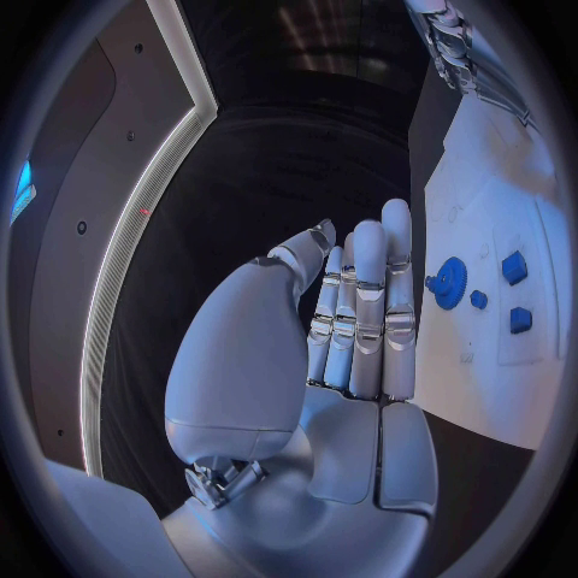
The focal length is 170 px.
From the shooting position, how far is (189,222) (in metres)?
0.89

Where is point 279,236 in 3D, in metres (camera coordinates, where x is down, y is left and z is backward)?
(-0.192, 0.049, -0.722)

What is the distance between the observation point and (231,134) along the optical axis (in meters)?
1.09

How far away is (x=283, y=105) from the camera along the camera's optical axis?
1.07 metres

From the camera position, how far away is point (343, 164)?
30.22 inches

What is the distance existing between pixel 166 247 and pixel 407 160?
1.58m

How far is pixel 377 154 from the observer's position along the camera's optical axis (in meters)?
0.75

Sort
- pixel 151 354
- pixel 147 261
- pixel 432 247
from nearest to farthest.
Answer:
1. pixel 432 247
2. pixel 151 354
3. pixel 147 261

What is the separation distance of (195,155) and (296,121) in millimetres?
912

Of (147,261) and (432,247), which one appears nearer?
(432,247)

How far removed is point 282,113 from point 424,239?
1346mm

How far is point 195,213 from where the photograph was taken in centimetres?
90.1

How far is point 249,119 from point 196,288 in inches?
48.47

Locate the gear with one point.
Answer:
(450, 283)

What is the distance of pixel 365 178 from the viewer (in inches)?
28.35

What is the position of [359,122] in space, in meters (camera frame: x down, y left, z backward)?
(-0.936, -0.479, -0.855)

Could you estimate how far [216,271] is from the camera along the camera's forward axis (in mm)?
755

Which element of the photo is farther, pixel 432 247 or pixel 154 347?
pixel 154 347
